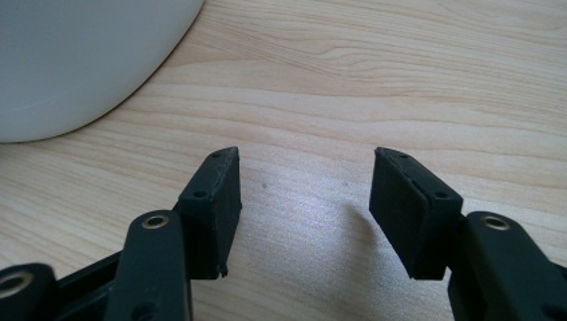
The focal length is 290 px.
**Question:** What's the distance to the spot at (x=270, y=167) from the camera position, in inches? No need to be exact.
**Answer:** 5 in

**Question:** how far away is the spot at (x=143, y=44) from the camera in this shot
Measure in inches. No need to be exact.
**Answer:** 5 in

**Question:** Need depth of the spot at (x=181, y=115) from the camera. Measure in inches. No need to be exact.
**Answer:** 5 in

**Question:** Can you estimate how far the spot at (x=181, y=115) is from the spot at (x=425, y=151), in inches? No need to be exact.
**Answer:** 5 in

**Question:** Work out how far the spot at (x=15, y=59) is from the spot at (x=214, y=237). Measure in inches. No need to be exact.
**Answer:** 4 in

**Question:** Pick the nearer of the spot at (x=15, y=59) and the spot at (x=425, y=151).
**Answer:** the spot at (x=15, y=59)

